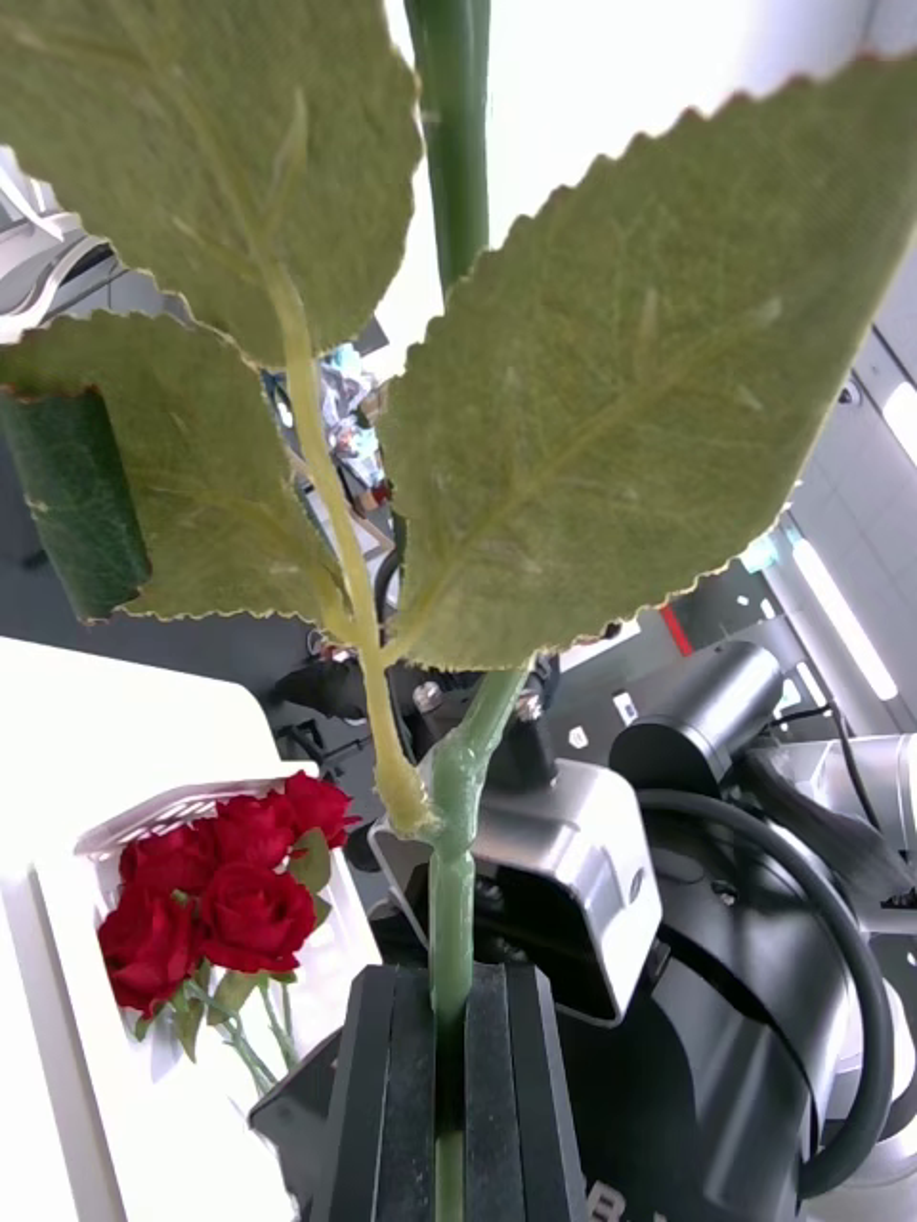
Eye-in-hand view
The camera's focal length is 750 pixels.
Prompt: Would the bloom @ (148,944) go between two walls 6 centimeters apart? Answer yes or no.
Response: no

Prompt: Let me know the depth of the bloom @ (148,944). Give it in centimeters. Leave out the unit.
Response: 50.4

